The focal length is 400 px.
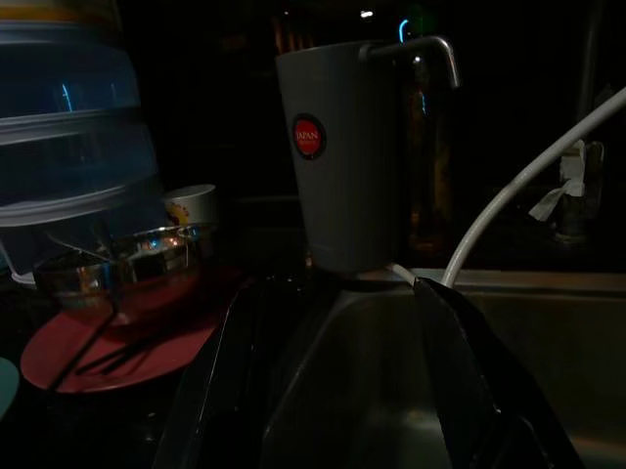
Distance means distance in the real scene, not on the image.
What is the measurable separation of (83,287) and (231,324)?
29.5cm

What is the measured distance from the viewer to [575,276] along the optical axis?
0.379 m

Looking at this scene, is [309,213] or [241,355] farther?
[309,213]

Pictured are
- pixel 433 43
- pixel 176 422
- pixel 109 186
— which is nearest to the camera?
pixel 176 422

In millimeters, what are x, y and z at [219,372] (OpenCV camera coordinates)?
(-17, 26, 69)

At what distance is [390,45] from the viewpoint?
343 mm

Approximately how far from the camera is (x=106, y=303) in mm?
327

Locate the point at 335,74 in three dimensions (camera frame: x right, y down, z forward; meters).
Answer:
(0.021, -0.145, 0.367)

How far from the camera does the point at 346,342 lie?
16.80 inches

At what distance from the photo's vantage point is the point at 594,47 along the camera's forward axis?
14.13 inches

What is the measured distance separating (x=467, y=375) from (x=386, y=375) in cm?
41.0

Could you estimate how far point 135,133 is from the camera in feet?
1.821

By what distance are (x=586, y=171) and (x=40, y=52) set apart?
2.065ft

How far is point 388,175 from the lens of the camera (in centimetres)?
41.8

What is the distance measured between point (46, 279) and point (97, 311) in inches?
1.98

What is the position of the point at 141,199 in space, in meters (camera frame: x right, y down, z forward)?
(-0.244, -0.041, 0.553)

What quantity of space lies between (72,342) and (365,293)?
0.980 ft

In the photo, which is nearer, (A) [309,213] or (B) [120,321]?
(B) [120,321]

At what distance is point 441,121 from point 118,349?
1.274 ft

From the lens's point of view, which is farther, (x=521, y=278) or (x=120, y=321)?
(x=521, y=278)

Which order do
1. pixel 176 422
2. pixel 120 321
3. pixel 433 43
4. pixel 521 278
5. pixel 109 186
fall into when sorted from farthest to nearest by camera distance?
pixel 109 186 → pixel 521 278 → pixel 120 321 → pixel 433 43 → pixel 176 422

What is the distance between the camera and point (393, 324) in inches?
17.43

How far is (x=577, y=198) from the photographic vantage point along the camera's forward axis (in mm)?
396
